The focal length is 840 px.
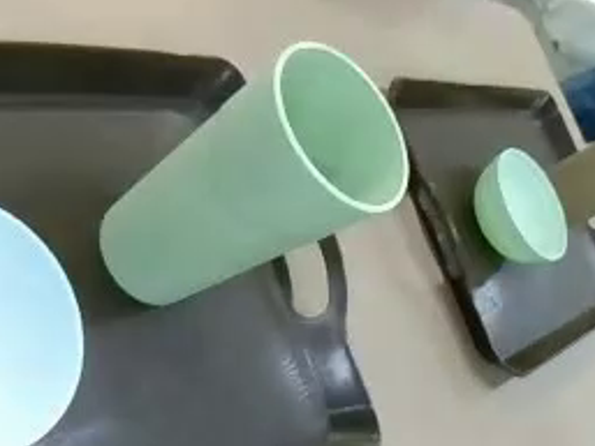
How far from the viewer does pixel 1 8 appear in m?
0.49

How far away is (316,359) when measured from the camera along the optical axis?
22.32 inches

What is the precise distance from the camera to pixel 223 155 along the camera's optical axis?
38.5cm

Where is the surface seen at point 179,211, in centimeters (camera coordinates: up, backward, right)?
(0.6, -41.6, -5.9)

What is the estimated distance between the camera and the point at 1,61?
1.463 feet

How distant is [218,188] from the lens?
393mm

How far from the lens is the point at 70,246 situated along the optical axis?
0.46 m

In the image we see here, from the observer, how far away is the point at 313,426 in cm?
55.2

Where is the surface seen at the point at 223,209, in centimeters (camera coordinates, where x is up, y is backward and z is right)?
(0.7, -39.6, -3.5)

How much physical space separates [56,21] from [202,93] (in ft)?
0.38

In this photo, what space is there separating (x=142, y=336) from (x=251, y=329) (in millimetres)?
95

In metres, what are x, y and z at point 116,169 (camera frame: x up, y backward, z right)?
(0.033, -0.514, -0.112)

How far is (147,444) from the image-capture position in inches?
17.69

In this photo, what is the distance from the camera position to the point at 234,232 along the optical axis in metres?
0.40
